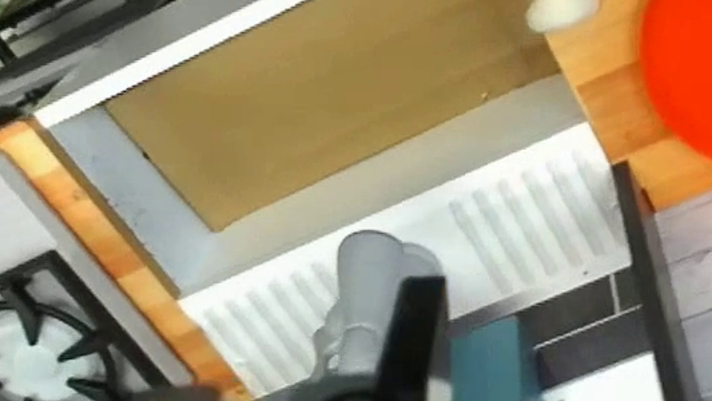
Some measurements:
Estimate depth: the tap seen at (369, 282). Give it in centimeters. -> 68.6 centimeters
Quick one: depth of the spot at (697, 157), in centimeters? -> 61.2 centimeters
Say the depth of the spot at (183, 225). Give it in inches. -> 30.7 inches
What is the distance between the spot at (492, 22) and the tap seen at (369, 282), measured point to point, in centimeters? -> 20.5 centimeters
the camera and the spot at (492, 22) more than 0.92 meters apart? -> no
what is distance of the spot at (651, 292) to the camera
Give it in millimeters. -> 507 millimeters
